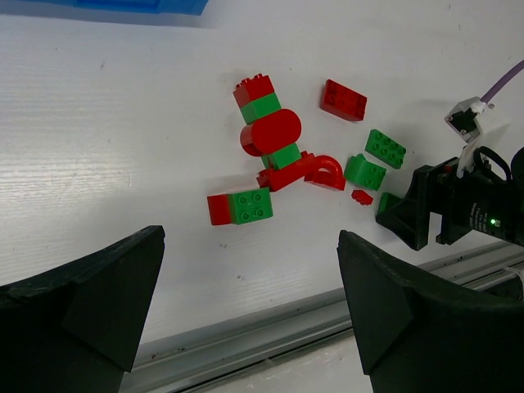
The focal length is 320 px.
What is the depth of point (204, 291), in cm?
34.2
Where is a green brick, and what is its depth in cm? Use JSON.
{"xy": [381, 146], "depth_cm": 43.8}
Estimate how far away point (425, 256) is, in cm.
49.3
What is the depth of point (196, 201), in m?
0.338
